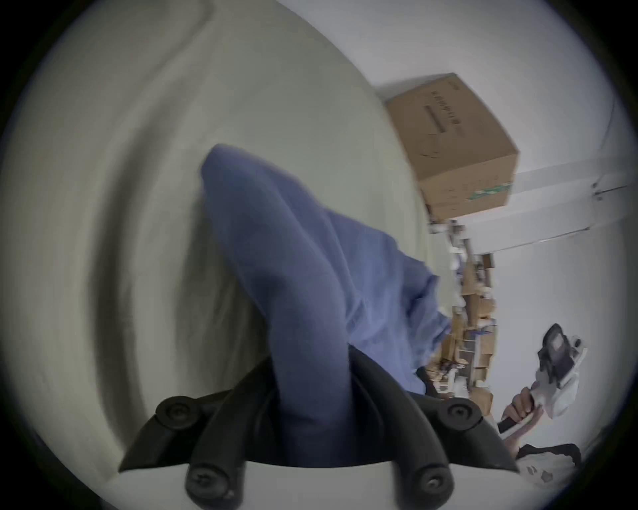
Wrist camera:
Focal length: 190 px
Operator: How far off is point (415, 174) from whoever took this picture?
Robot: 26.8 inches.
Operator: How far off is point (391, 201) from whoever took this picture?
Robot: 12.5 inches.
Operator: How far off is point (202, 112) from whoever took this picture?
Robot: 3.3 inches.
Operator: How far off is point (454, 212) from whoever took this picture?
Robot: 35.7 inches.
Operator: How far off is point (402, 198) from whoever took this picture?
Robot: 15.5 inches.
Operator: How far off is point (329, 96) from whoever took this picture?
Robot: 9.2 inches.
